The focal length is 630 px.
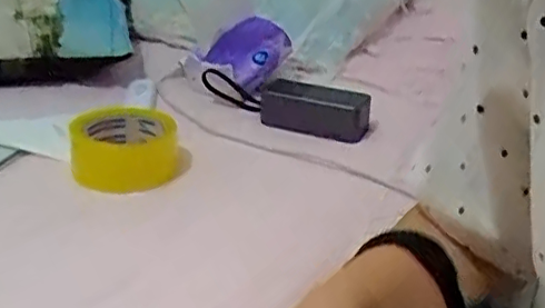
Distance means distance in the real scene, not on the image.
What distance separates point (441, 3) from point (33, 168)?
0.746m

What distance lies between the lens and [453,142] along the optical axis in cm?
33.7

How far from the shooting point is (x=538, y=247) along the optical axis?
0.926ft

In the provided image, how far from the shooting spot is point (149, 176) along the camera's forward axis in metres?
0.638

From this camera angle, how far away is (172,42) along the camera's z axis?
38.97 inches

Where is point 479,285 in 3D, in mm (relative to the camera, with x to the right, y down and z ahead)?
(113, 71, 342)

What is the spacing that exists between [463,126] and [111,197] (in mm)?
373

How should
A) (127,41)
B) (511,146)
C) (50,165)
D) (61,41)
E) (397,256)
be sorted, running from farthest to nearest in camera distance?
(127,41), (61,41), (50,165), (397,256), (511,146)

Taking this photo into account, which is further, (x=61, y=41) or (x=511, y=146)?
(x=61, y=41)

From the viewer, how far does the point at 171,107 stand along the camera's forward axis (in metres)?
0.848

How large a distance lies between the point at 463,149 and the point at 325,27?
68.2 cm

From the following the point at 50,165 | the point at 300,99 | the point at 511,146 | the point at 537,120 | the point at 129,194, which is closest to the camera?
the point at 537,120

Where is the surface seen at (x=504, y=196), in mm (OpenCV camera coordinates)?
(116, 21, 314)

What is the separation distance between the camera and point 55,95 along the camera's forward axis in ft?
2.764

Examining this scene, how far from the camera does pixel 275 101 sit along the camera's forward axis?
756mm

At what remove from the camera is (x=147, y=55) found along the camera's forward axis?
94.7cm

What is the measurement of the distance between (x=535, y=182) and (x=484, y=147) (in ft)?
0.109

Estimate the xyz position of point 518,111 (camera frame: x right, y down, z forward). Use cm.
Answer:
(11.0, -1.9, 28.2)

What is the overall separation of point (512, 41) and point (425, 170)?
0.336 feet

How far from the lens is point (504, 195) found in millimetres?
313

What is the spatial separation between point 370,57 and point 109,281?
612mm

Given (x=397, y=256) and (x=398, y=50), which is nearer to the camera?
(x=397, y=256)

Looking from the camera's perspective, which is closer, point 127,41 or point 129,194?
point 129,194
